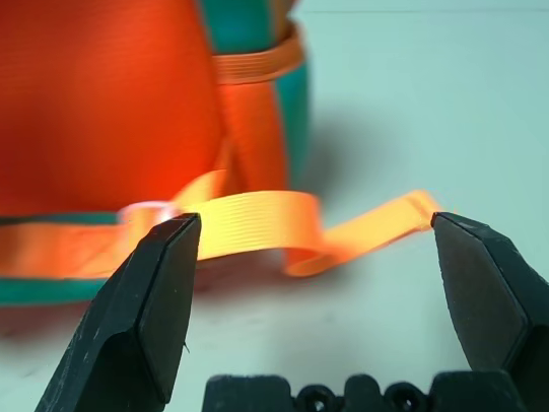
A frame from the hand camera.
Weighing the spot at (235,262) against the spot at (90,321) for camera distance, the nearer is the spot at (90,321).
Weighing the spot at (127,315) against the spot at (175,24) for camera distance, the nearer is the spot at (127,315).
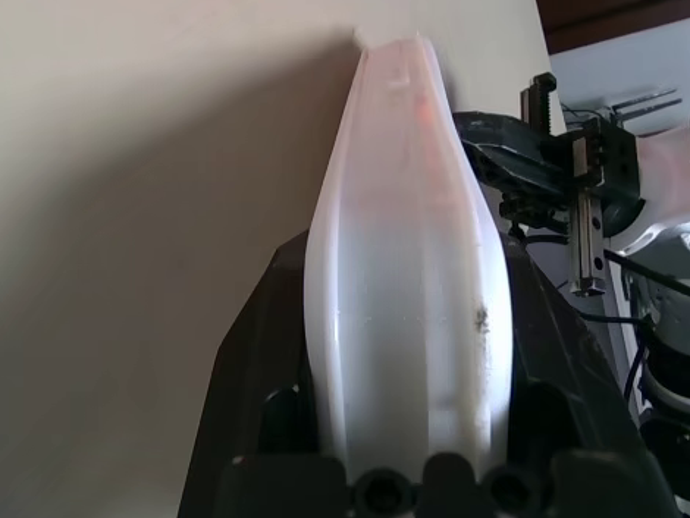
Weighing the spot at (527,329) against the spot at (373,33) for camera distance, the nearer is the spot at (527,329).
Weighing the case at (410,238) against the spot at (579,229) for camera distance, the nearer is the case at (410,238).
